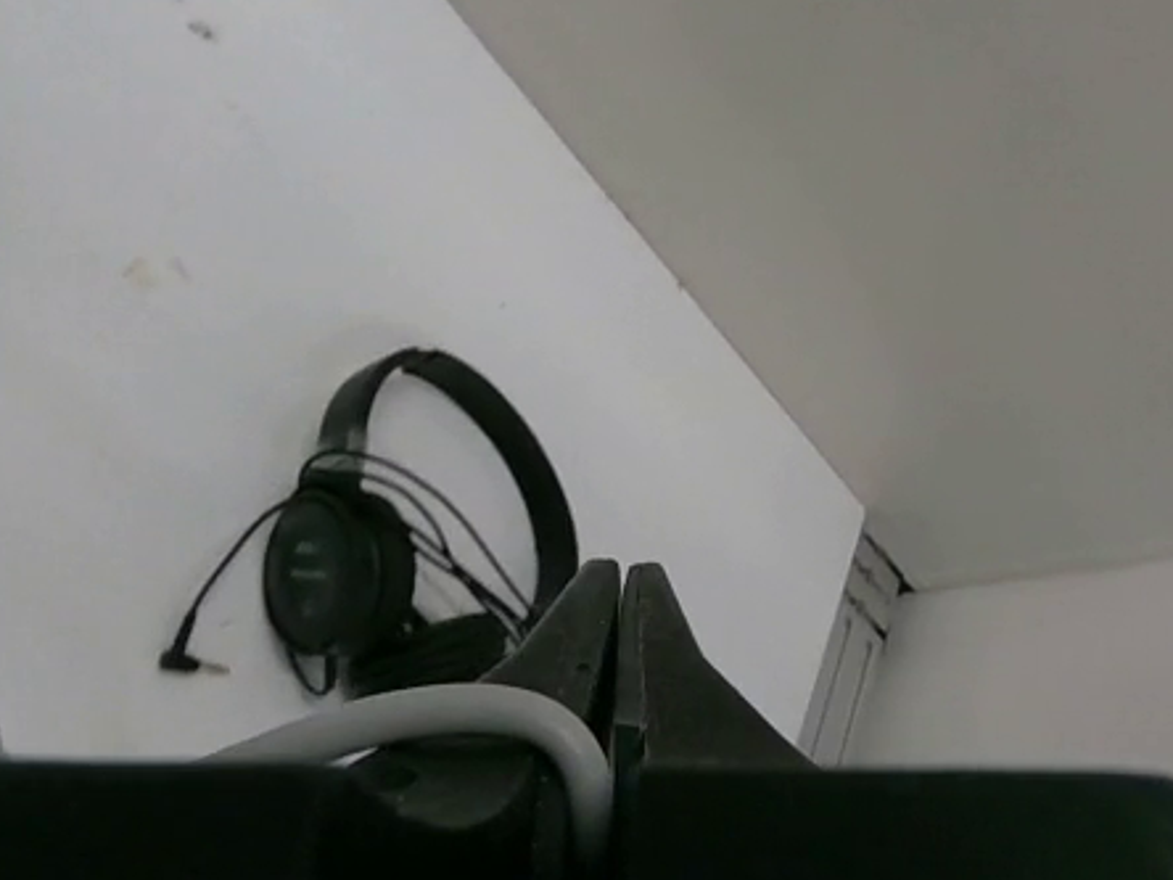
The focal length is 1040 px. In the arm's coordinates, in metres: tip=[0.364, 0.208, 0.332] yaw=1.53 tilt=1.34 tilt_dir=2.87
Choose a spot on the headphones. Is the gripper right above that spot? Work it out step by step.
Headphones: at (342, 550)
Spot straight below the gripper: (22, 736)
Offset right in the picture: about 0.086 m
Offset up in the picture: about 0.075 m
Picture right, in the arm's axes = (cos(yaw), sin(yaw)) = (cos(1.53), sin(1.53)) = (0.041, 0.999)
Picture up, in the arm's axes = (-sin(yaw), cos(yaw)) = (-0.999, 0.041)
Move = offset right * picture right + offset up * picture up = 0.086 * (0.041, 0.999) + 0.075 * (-0.999, 0.041) = (-0.071, 0.089) m
New position = tip + move = (0.364, 0.208) + (-0.071, 0.089) = (0.293, 0.297) m
Distance to move = sqrt((-0.071)^2 + 0.089^2) = 0.114 m
Lined up (within 0.02 m)? 0.114 >= 0.02, so no
